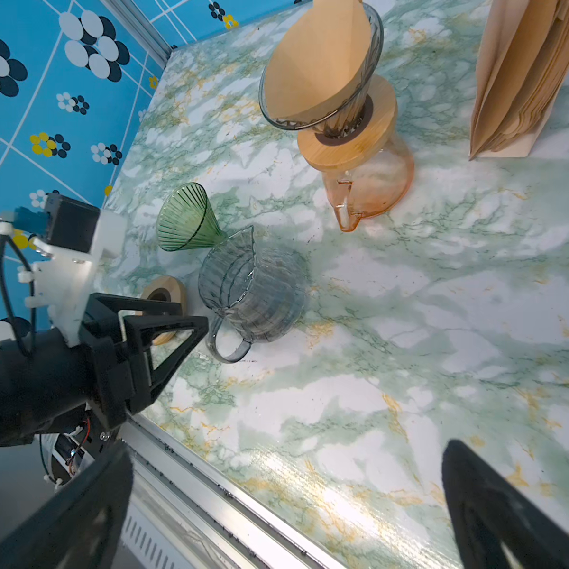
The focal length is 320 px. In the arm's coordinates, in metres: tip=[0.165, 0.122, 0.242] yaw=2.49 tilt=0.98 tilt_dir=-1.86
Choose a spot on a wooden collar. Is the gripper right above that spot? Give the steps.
Wooden collar: pixel (352, 146)
Where the gripper would land: (406, 436)
Error right in the image ≈ 0.004 m
Error up in the image ≈ 0.229 m
Image right, in the arm's axes = (cos(yaw), sin(yaw)) = (cos(2.49), sin(2.49)) = (-0.795, 0.606)
Image up, in the arm's axes = (-sin(yaw), cos(yaw)) = (-0.606, -0.795)
Move = error right * image right + error up * image up = 0.004 * (-0.795, 0.606) + 0.229 * (-0.606, -0.795) = (-0.142, -0.180) m
Target = tip + move = (0.165, 0.122) + (-0.142, -0.180) = (0.023, -0.058) m
Length of the move = sqrt((-0.142)^2 + (-0.180)^2) = 0.229 m
Lined up (within 0.02 m)? 0.229 >= 0.02, so no
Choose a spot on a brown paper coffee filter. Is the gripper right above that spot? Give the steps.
Brown paper coffee filter: pixel (317, 64)
Where the gripper would land: (406, 436)
Error right in the image ≈ -0.010 m
Error up in the image ≈ 0.290 m
Image right, in the arm's axes = (cos(yaw), sin(yaw)) = (cos(2.49), sin(2.49)) = (-0.795, 0.606)
Image up, in the arm's axes = (-sin(yaw), cos(yaw)) = (-0.606, -0.795)
Move = error right * image right + error up * image up = -0.010 * (-0.795, 0.606) + 0.290 * (-0.606, -0.795) = (-0.168, -0.237) m
Target = tip + move = (0.165, 0.122) + (-0.168, -0.237) = (-0.003, -0.115) m
Length of the move = sqrt((-0.168)^2 + (-0.237)^2) = 0.291 m
Lined up (within 0.02 m)? 0.291 >= 0.02, so no
